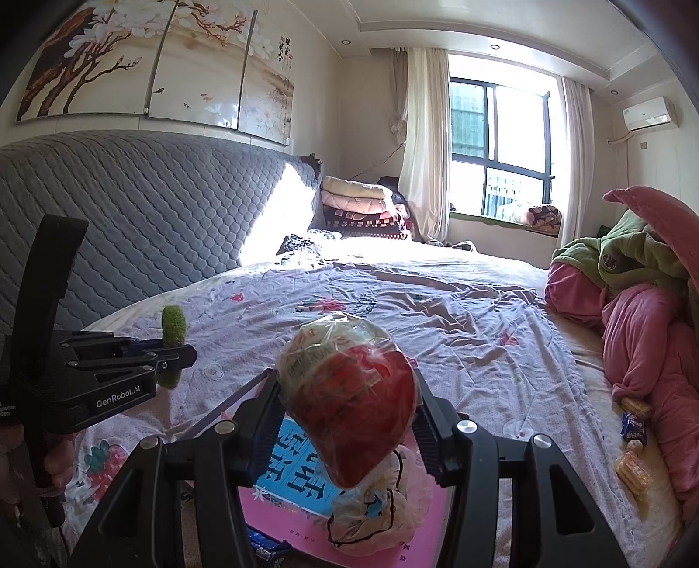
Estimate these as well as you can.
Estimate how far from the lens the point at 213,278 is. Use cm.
85
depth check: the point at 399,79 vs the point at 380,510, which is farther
point at 399,79
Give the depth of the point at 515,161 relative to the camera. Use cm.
257
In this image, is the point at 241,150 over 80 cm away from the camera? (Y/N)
Y
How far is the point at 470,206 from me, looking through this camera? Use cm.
299
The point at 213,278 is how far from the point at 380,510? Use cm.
87
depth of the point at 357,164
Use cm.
253
